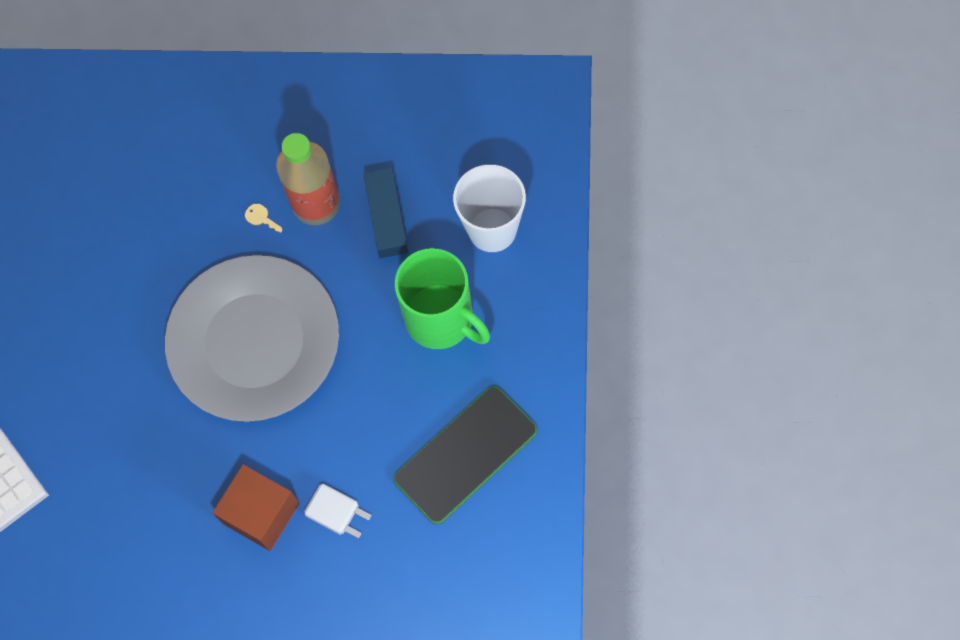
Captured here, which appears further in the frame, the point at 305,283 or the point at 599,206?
the point at 599,206

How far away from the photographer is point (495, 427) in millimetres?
1686

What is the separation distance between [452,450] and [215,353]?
293 millimetres

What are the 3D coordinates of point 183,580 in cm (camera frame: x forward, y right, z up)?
(165.4, -31.9, -28.1)

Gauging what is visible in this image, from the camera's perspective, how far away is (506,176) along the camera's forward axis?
170.5 centimetres

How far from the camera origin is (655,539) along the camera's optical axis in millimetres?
2375

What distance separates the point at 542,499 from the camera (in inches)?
65.57

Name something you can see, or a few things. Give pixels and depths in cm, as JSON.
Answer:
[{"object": "bottle", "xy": [308, 180], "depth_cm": 168.0}, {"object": "phone", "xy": [465, 455], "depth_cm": 167.7}]

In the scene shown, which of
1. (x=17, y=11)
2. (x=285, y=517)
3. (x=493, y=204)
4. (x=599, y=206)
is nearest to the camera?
(x=285, y=517)

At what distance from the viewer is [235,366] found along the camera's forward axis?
172.7 cm

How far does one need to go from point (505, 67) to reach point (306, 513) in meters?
0.586

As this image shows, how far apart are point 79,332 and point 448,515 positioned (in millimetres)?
477

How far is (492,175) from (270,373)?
13.12 inches

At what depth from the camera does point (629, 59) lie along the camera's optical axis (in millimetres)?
2651

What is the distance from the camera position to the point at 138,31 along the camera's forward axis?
2713 millimetres

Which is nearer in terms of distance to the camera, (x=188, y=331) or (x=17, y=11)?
(x=188, y=331)

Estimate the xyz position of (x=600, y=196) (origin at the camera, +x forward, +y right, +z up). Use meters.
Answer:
(2.569, 0.202, 0.207)

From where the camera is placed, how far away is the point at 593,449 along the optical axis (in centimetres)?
242.6
